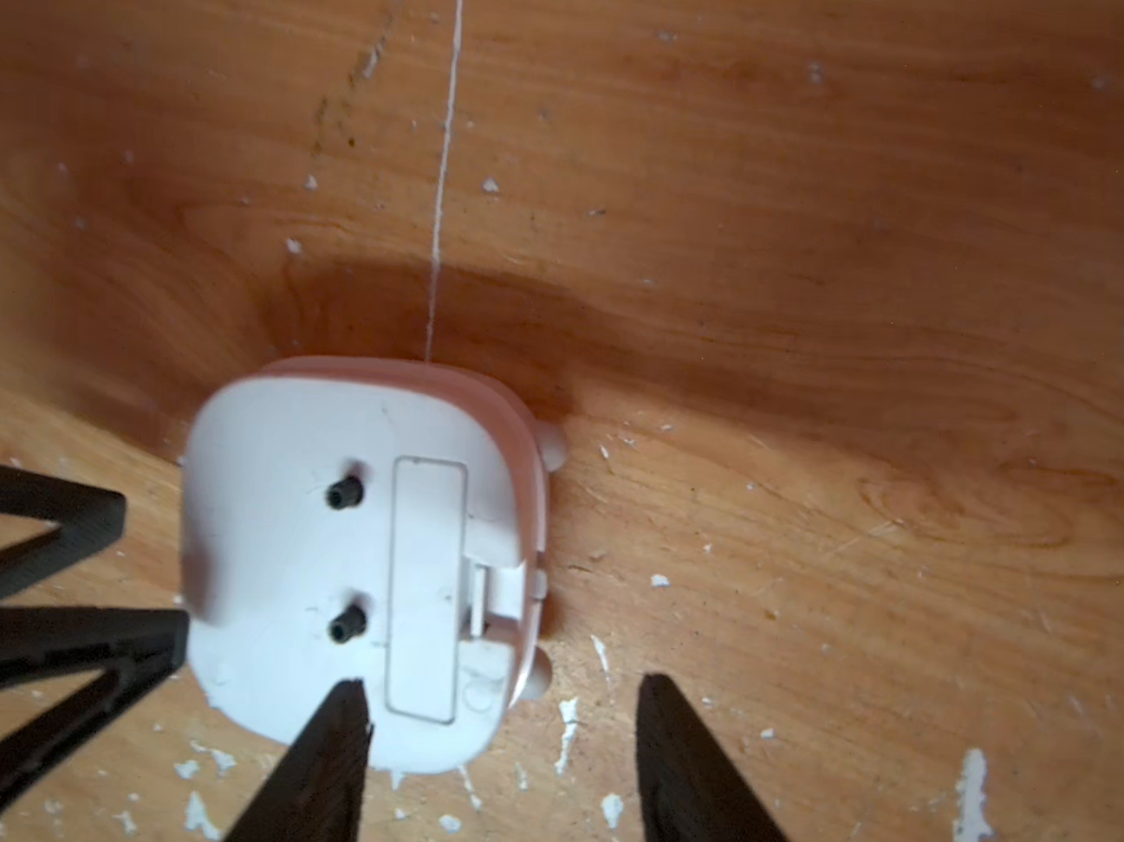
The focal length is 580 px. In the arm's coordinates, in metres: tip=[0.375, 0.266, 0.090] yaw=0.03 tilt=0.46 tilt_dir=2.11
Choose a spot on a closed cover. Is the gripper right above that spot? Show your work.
Closed cover: at (426, 583)
Going straight down, the gripper lands at: (571, 553)
Gap right in the picture ≈ -0.028 m
Gap up in the picture ≈ 0.004 m
Picture right, in the arm's axes = (cos(yaw), sin(yaw)) = (cos(0.03), sin(0.03)) = (1.000, 0.030)
Picture up, in the arm's axes = (-sin(yaw), cos(yaw)) = (-0.030, 1.000)
Move = gap right · picture right + gap up · picture up = -0.028 · (1.000, 0.030) + 0.004 · (-0.030, 1.000) = (-0.028, 0.003) m
Goal = tip + move = (0.375, 0.266) + (-0.028, 0.003) = (0.347, 0.269) m
Distance to move = √((-0.028)² + 0.003²) = 0.028 m
Lined up (within 0.02 m)? 0.028 ≥ 0.02, so no
